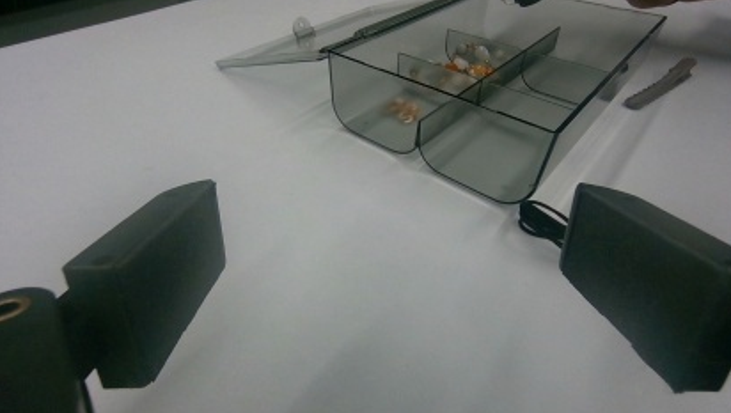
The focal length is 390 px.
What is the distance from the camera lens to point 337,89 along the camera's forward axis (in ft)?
0.695

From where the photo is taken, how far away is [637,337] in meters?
0.070

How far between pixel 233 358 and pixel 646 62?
35.9 cm

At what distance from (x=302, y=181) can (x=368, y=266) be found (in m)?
0.063

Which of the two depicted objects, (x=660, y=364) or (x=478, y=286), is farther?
(x=478, y=286)

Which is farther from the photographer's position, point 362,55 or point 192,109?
point 192,109

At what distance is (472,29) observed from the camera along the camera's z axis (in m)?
0.304

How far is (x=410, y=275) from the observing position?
0.152 metres

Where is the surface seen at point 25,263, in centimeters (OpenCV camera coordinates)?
(-13.8, 2.3, 15.5)

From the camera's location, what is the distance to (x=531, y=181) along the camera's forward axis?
16.3cm

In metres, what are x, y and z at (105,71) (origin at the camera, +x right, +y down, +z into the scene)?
(-0.197, -0.102, 0.291)

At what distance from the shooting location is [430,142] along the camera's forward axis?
7.39 inches

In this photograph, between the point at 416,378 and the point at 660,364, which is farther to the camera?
the point at 416,378

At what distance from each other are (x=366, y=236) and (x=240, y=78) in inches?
7.12

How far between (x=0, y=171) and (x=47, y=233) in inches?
2.65

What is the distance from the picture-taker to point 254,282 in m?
0.149

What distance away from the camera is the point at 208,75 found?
286mm

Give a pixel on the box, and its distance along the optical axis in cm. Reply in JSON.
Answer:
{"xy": [481, 155], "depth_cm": 17.1}
